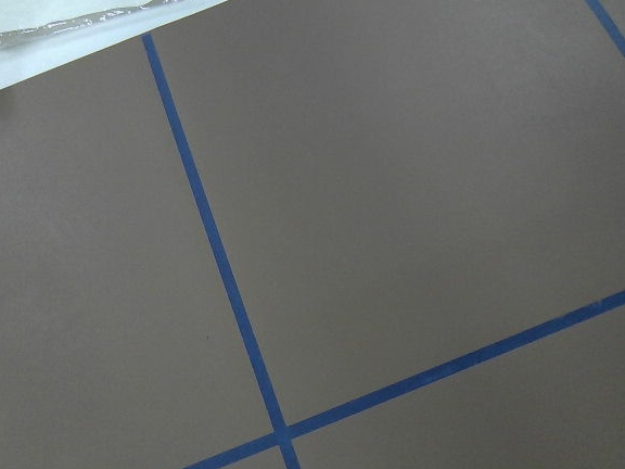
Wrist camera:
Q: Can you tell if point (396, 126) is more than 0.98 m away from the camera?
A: no
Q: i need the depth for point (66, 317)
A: about 43.4 cm
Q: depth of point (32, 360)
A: about 42.7 cm
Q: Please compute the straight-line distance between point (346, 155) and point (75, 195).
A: about 24.9 cm
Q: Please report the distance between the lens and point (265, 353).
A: about 40.9 cm
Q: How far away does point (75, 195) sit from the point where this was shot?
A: about 46.3 cm
